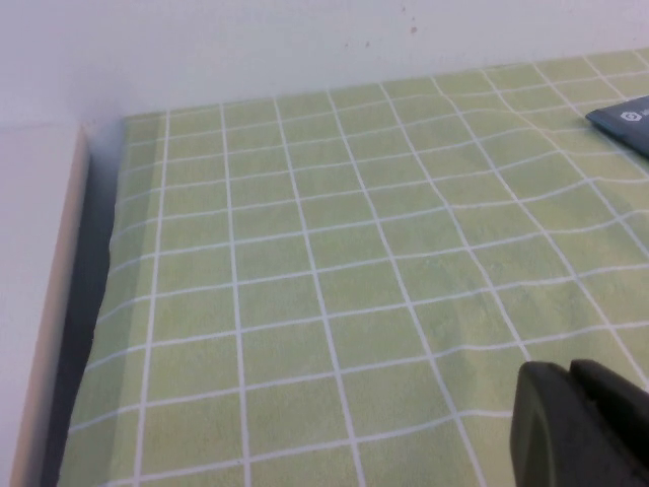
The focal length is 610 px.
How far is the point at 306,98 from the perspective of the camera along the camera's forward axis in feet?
1.884

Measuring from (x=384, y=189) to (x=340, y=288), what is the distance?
4.44 inches

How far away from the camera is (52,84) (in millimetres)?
545

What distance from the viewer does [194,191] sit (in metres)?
0.458

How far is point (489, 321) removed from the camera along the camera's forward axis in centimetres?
33.3

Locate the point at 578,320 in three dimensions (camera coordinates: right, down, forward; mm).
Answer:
(138, 37, 330)

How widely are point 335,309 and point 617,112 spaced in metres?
0.315

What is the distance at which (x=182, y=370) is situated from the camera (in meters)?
0.317

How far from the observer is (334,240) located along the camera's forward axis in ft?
1.305

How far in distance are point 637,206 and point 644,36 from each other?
0.315 m

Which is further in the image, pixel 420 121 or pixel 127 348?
pixel 420 121

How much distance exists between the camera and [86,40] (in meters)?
0.526

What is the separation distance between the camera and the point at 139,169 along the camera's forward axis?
0.491 m

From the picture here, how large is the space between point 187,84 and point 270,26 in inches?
3.66

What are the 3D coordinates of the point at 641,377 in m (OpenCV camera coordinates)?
(0.154, 0.061, 0.297)

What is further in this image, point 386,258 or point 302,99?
point 302,99

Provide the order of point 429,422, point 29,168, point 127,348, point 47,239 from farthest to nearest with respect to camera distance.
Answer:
point 29,168 → point 47,239 → point 127,348 → point 429,422

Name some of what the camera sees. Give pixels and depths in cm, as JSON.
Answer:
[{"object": "cloth", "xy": [305, 305], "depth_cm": 35.0}]
